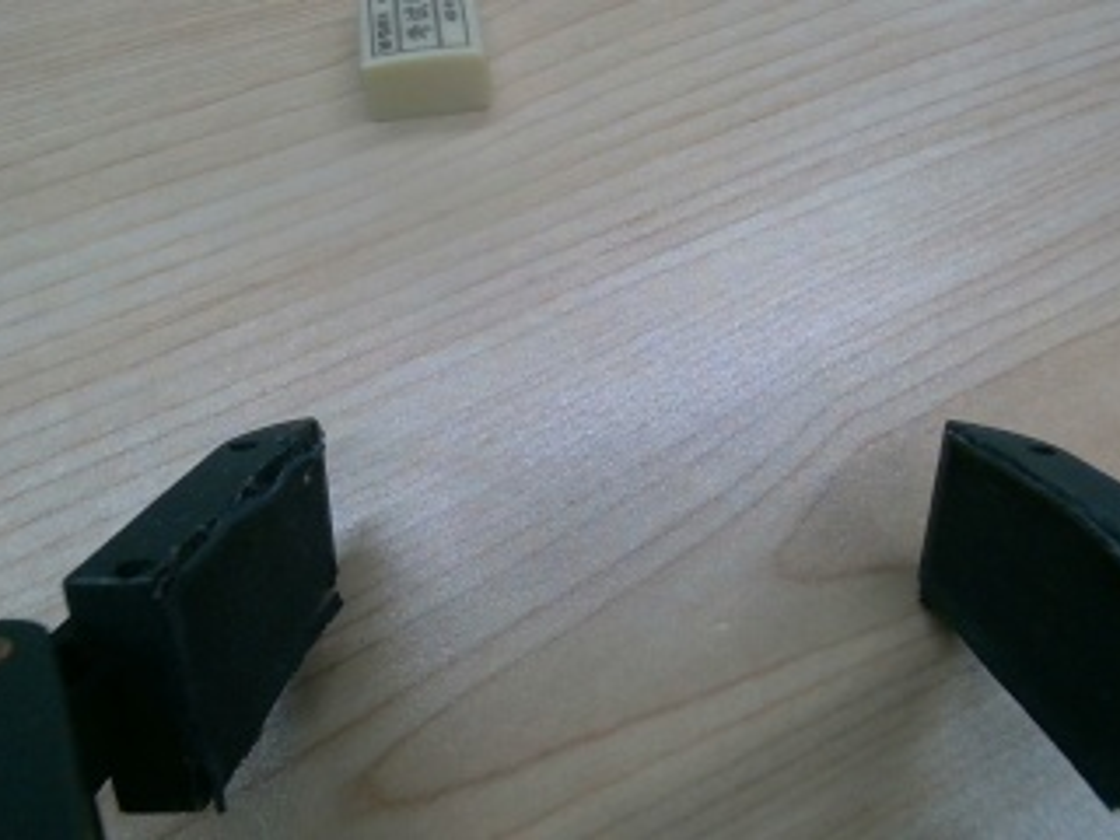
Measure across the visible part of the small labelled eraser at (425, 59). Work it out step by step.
True size ~ 2.2 cm
Edge pixels: (362, 59), (484, 59)
Size in the image = 484 - 362 = 122 px
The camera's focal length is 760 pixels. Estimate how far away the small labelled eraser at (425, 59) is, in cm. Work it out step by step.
Distance = focal length * true size / size in the image = 760 * 2.2 / 122 = 13.7 cm
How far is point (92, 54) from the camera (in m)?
0.15
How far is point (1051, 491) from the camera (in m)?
0.07
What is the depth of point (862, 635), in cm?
9.9
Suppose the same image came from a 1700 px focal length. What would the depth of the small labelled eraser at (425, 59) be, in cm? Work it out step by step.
Distance = focal length * true size / size in the image = 1700 * 2.2 / 122 = 30.7 cm
